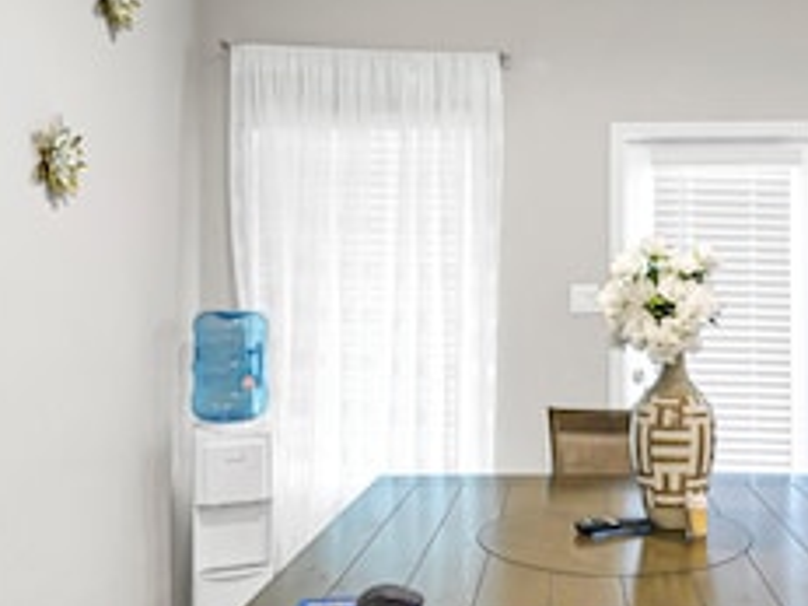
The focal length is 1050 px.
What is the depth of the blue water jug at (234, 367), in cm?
382.2
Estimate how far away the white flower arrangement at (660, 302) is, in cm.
202.0
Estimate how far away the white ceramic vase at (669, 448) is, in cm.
204.1
